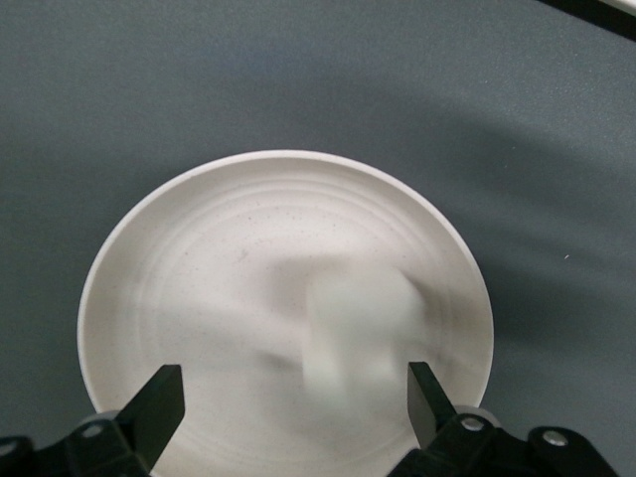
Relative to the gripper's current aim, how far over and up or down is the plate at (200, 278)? Left: 5.1 centimetres / up: 4.1 centimetres.
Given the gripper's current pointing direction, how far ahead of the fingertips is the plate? 3.6 centimetres.
